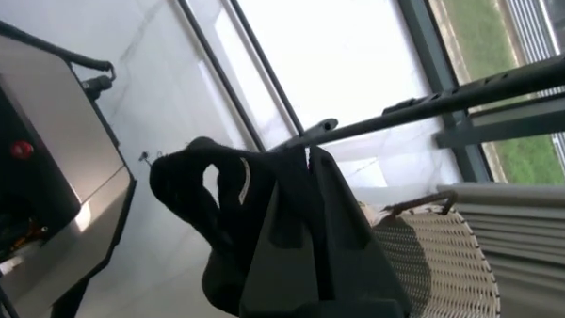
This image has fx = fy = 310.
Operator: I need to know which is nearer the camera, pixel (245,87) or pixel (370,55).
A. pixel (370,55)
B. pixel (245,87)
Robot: B
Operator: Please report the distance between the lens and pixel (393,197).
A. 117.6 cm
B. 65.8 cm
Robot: A
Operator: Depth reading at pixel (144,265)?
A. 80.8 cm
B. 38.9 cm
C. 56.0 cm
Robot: A
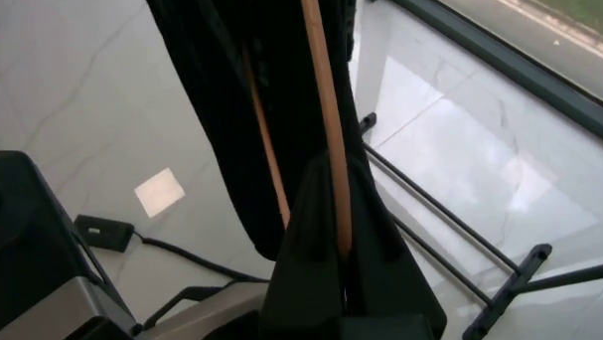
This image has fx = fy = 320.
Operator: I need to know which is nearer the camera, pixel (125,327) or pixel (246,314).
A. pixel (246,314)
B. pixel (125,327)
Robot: B
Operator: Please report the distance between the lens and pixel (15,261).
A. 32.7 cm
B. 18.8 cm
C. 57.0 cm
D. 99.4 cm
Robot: A
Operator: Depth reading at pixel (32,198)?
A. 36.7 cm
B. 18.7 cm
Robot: A
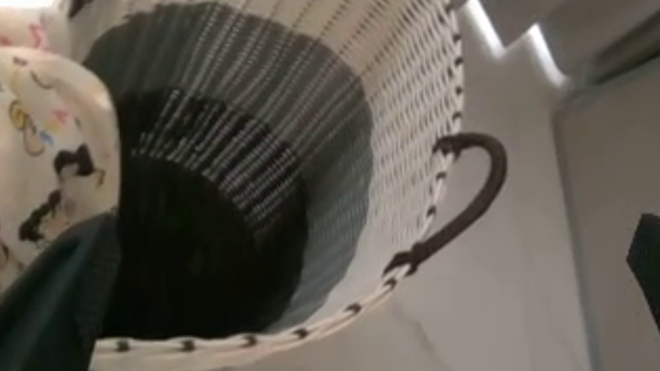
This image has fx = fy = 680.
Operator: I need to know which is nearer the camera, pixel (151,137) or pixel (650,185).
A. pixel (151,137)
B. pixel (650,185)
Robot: A
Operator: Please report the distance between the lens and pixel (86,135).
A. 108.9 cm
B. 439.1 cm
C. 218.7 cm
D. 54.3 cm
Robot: D
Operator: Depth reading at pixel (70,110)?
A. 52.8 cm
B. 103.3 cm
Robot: A
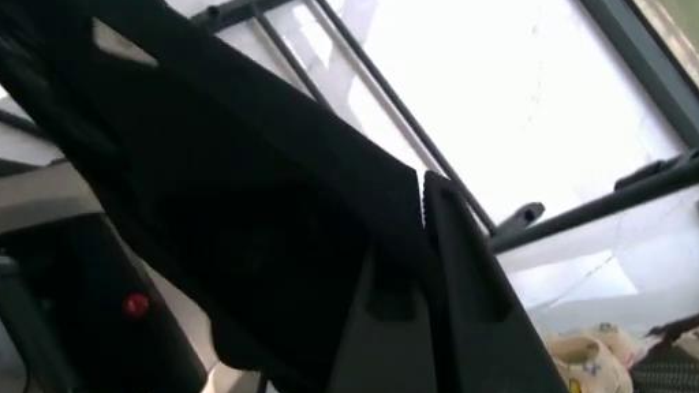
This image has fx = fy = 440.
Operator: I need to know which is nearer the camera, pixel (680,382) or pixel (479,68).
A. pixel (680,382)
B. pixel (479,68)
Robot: A
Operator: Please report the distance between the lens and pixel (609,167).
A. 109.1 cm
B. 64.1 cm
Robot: A
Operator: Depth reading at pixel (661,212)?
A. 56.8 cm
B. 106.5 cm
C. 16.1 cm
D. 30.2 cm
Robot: B
